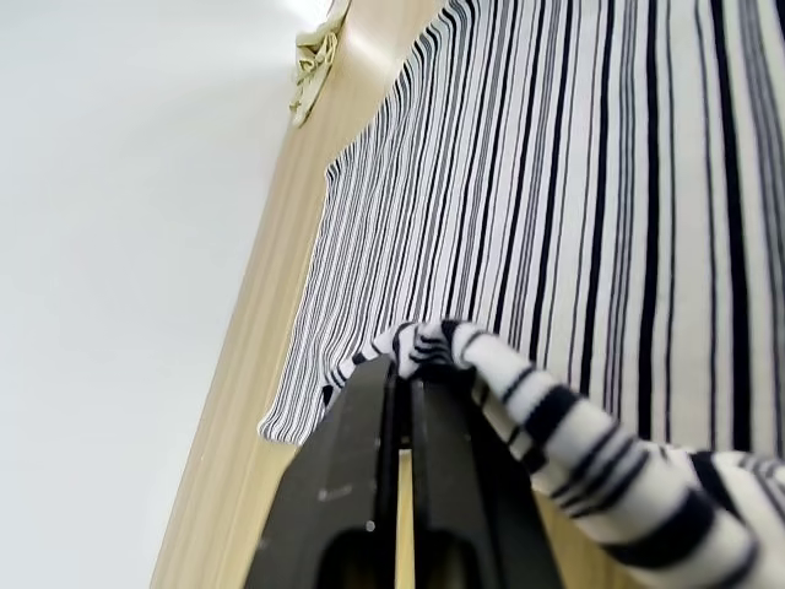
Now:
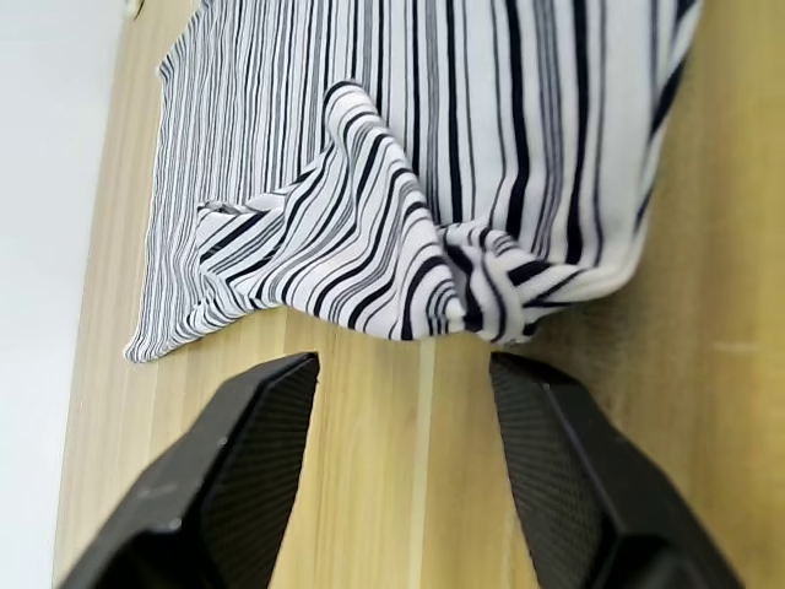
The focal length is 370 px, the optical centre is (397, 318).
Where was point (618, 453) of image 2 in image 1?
on the gripper
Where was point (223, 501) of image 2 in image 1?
on the gripper
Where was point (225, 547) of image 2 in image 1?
on the gripper
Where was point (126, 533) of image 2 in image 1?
on the gripper
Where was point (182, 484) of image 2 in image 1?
on the gripper
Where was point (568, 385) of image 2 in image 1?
on the gripper
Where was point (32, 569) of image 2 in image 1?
out of view
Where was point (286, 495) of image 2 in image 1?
on the gripper
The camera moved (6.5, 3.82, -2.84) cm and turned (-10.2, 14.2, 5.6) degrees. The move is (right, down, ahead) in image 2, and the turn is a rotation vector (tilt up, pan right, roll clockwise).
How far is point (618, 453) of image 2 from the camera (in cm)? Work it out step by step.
Same point in image 1: it moves with the camera, so can't triangulate
Estimated depth ~ 5.8 cm
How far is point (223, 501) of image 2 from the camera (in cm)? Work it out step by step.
Same point in image 1: it moves with the camera, so can't triangulate
Estimated depth ~ 5.7 cm
